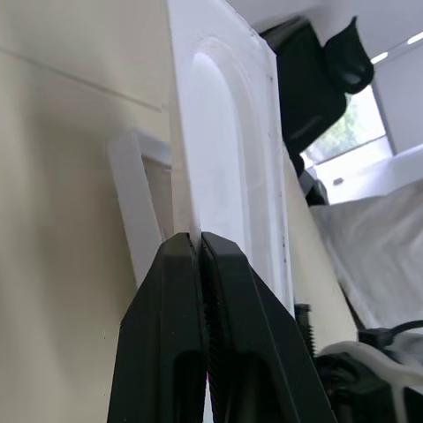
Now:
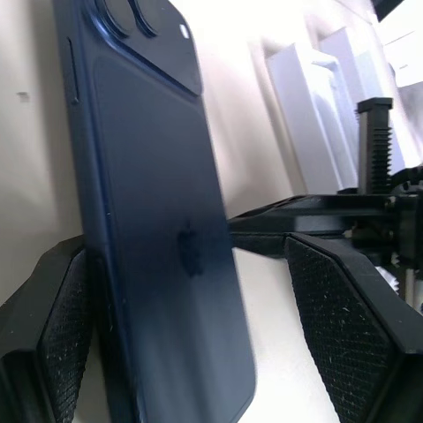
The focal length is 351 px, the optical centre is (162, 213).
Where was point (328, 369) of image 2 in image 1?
on the gripper
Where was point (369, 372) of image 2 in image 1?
on the gripper
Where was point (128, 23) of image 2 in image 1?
out of view
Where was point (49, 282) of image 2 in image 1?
on the gripper
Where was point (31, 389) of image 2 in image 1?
on the gripper
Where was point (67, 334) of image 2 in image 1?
on the gripper
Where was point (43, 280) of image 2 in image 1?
on the gripper
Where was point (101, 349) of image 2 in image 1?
on the gripper
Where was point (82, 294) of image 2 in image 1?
on the gripper
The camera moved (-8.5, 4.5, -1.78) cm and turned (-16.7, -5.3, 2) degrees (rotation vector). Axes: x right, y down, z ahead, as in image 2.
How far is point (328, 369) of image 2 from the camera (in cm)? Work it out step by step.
Same point in image 1: it moves with the camera, so can't triangulate
Estimated depth ≈ 7.6 cm
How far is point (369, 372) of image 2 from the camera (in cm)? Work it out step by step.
Same point in image 1: it moves with the camera, so can't triangulate
Estimated depth ≈ 6.2 cm
